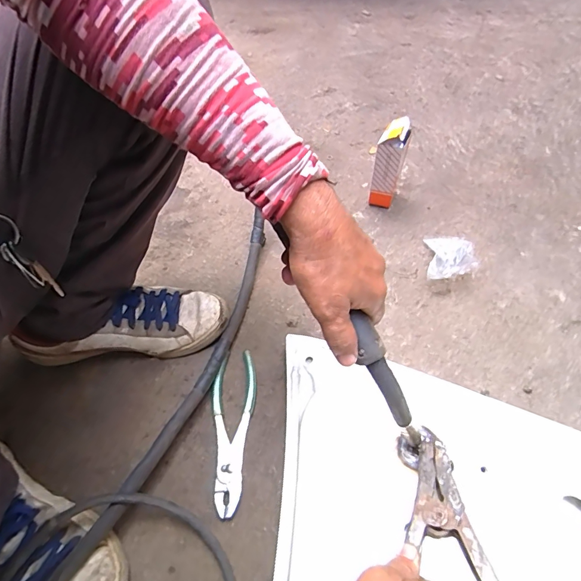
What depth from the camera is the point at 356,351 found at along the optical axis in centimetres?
32.2

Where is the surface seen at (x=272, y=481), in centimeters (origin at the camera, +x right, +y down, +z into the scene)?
(-2.1, 22.6, 46.4)

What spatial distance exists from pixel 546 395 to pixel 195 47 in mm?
543

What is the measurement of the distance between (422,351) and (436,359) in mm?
21

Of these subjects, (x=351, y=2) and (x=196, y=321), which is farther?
(x=351, y=2)

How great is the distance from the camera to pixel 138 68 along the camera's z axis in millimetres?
232

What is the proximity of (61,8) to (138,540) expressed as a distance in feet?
1.597

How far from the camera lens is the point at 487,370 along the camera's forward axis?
52.1 centimetres

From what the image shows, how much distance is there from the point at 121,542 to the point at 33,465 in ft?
0.487

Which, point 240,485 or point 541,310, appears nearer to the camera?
point 240,485

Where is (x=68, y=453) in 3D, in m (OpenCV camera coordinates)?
(-0.276, 0.202, 0.489)

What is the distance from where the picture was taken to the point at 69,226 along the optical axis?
377 millimetres

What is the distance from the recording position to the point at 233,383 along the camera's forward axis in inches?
20.78

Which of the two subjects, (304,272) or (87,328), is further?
(87,328)

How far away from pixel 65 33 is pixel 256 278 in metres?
0.431

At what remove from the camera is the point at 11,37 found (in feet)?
0.952

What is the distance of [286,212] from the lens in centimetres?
26.5

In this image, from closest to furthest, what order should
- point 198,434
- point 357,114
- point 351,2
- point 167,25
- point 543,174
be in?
point 167,25
point 198,434
point 543,174
point 357,114
point 351,2

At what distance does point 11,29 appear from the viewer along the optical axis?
28.9cm

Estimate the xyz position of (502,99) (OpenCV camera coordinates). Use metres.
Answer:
(0.457, -0.412, 0.847)

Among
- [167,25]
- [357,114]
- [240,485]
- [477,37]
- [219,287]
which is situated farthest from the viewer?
[477,37]

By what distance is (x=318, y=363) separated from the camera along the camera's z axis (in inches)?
19.82

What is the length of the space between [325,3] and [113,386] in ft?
4.200
